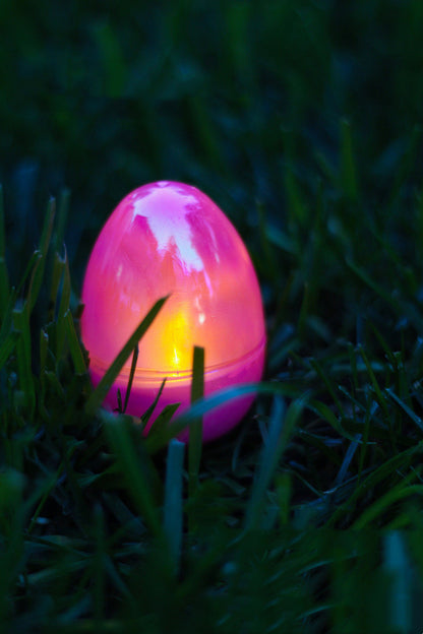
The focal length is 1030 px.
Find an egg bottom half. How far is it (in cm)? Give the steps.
Location: (183, 391)
Endpoints: (94, 385), (252, 391)
Size in the image = √((252 - 94)² + (391 - 385)²) = 158 px
Physical size ≈ 4.0 cm
Depth = focal length · physical size / size in the image = 1030 · 4.0 / 158 = 26.1 cm
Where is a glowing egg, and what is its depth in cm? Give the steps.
Location: (191, 311)
Endpoints: (148, 185), (205, 439)
Size in the image = √((205 - 148)² + (439 - 185)²) = 260 px
Physical size ≈ 6.4 cm
Depth = focal length · physical size / size in the image = 1030 · 6.4 / 260 = 25.4 cm
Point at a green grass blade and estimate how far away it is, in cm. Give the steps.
Location: (198, 422)
Endpoints: (192, 494), (199, 347)
Size in the image = √((199 - 192)² + (494 - 347)²) = 147 px
Physical size ≈ 3.4 cm
Depth = focal length · physical size / size in the image = 1030 · 3.4 / 147 = 23.8 cm
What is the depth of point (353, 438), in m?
0.245
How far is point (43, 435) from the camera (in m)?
0.248
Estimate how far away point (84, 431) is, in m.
0.251
